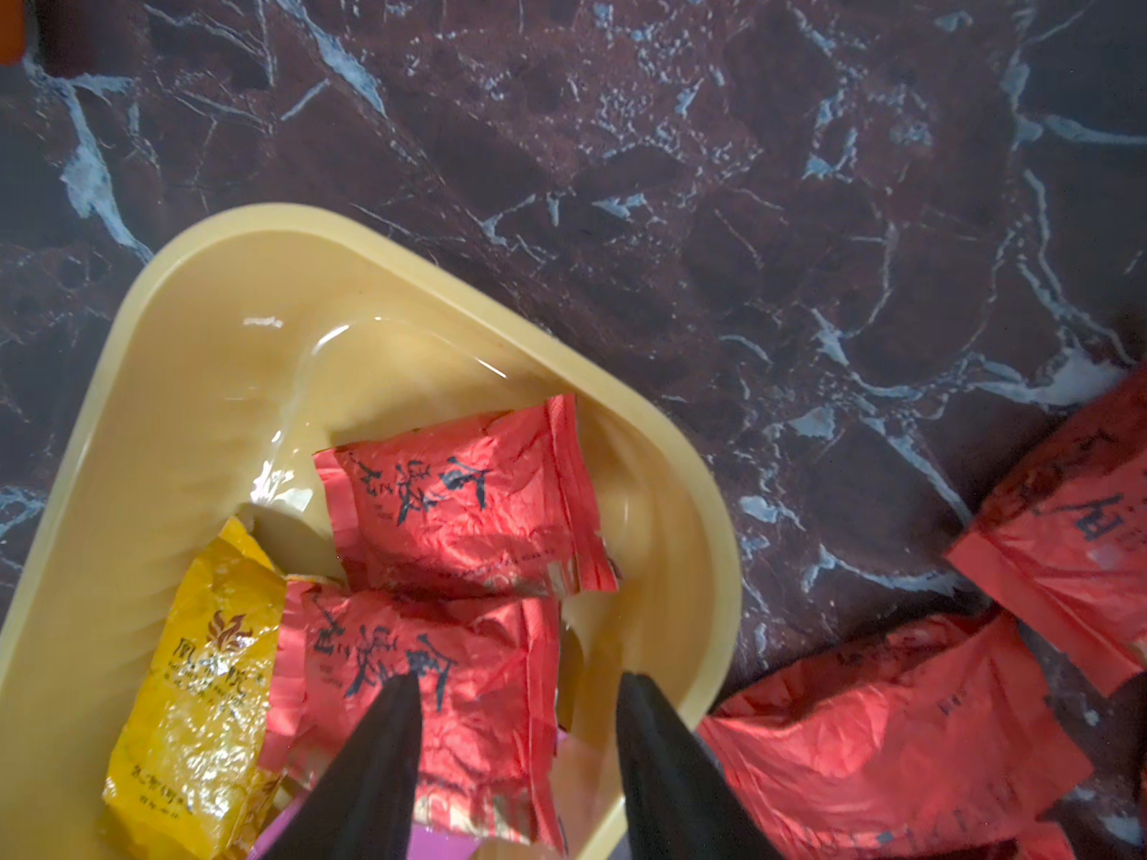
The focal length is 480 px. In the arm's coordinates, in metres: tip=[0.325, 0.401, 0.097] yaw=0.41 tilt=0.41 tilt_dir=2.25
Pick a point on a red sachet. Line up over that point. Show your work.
Red sachet: at (464, 512)
Where the gripper would land: (533, 621)
Error right in the picture ≈ -0.022 m
Error up in the picture ≈ 0.023 m
Picture right, in the arm's axes = (cos(yaw), sin(yaw)) = (cos(0.41), sin(0.41)) = (0.917, 0.399)
Picture up, in the arm's axes = (-sin(yaw), cos(yaw)) = (-0.399, 0.917)
Move = error right × picture right + error up × picture up = -0.022 × (0.917, 0.399) + 0.023 × (-0.399, 0.917) = (-0.029, 0.012) m
New position = tip + move = (0.325, 0.401) + (-0.029, 0.012) = (0.296, 0.413) m
Distance to move = √((-0.029)² + 0.012²) = 0.031 m
Lined up before the move (within 0.02 m)? 0.031 ≥ 0.02, so no
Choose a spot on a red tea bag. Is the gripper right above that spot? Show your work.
Red tea bag: at (1090, 542)
Where the gripper would land: (533, 621)
Error right in the picture ≈ 0.150 m
Error up in the picture ≈ 0.019 m
Picture right, in the arm's axes = (cos(yaw), sin(yaw)) = (cos(0.41), sin(0.41)) = (0.917, 0.399)
Picture up, in the arm's axes = (-sin(yaw), cos(yaw)) = (-0.399, 0.917)
Move = error right × picture right + error up × picture up = 0.150 × (0.917, 0.399) + 0.019 × (-0.399, 0.917) = (0.130, 0.077) m
New position = tip + move = (0.325, 0.401) + (0.130, 0.077) = (0.455, 0.478) m
Distance to move = √(0.130² + 0.077²) = 0.151 m
Lined up (within 0.02 m)? 0.151 ≥ 0.02, so no
